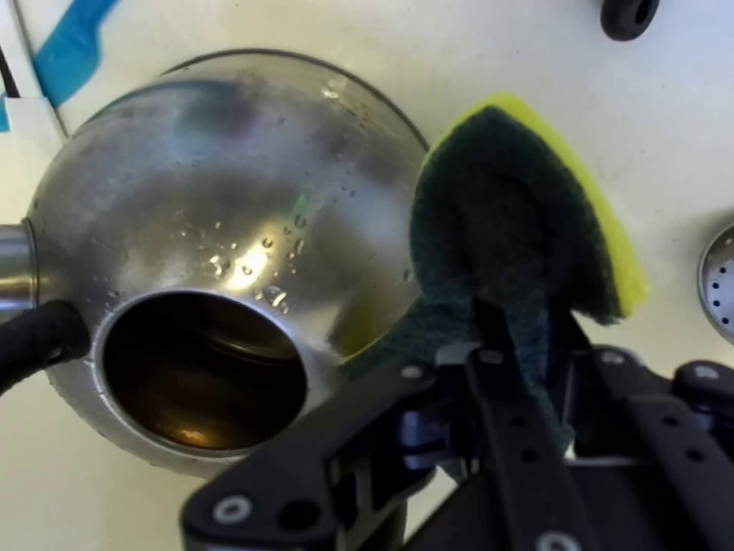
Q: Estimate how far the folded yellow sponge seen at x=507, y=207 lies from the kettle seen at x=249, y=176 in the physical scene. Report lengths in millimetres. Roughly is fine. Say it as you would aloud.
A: Ninety-seven millimetres
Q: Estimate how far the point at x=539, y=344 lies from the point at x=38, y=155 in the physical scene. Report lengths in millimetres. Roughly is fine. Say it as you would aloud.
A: Two hundred seventy-eight millimetres
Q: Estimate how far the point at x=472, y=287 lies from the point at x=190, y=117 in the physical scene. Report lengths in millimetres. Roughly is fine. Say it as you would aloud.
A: One hundred twenty millimetres
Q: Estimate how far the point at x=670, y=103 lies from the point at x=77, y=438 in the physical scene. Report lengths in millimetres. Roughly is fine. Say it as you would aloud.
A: Four hundred twenty-six millimetres
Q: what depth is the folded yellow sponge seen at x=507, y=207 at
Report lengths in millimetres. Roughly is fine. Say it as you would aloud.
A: One hundred forty-one millimetres
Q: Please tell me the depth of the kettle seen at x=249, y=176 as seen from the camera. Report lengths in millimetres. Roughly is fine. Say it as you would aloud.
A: One hundred ninety-eight millimetres
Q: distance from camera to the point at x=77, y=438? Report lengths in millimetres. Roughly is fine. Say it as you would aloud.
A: Four hundred nine millimetres
